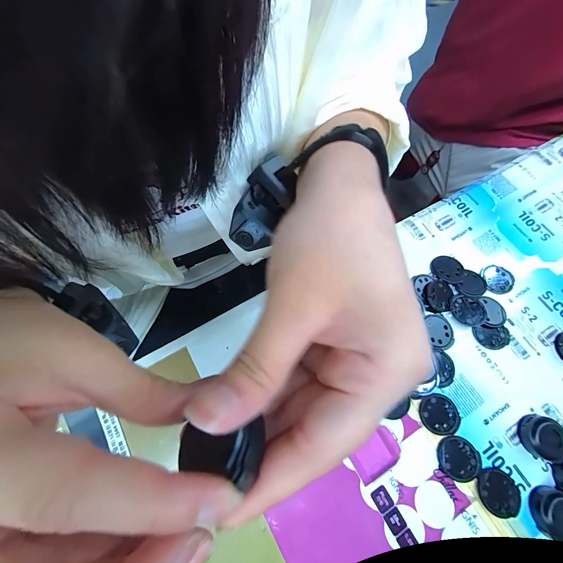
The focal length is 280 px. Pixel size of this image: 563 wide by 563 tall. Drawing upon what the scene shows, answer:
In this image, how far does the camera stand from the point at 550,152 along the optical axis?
32.9 centimetres

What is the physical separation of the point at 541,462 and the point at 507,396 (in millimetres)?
47

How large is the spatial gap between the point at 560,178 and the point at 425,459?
0.348 m

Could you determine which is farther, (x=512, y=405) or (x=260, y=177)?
(x=512, y=405)

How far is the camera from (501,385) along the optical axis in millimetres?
229

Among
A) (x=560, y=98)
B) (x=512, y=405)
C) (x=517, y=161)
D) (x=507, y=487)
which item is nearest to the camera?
(x=507, y=487)

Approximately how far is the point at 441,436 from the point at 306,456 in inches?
7.56

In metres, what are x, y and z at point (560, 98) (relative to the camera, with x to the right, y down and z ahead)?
(0.511, -0.335, 0.505)

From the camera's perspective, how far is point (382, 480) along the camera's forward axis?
0.669 ft

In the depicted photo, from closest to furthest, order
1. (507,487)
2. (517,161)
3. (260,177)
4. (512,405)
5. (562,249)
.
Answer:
(260,177) → (507,487) → (512,405) → (562,249) → (517,161)

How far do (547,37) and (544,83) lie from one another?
7.0cm

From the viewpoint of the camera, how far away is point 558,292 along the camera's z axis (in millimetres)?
262

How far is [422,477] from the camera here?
205 millimetres

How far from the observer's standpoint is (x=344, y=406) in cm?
8.0

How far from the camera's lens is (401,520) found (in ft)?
0.640

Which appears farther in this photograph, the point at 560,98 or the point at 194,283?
the point at 560,98

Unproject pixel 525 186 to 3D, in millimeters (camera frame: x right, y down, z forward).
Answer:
(276, -108, 312)

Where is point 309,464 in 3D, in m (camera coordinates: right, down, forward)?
(0.008, 0.051, 0.077)

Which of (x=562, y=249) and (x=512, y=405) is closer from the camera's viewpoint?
(x=512, y=405)

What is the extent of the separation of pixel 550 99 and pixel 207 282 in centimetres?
71.3

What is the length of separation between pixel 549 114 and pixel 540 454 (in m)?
0.628

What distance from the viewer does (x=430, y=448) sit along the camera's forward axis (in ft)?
0.693

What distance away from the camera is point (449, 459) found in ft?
0.685
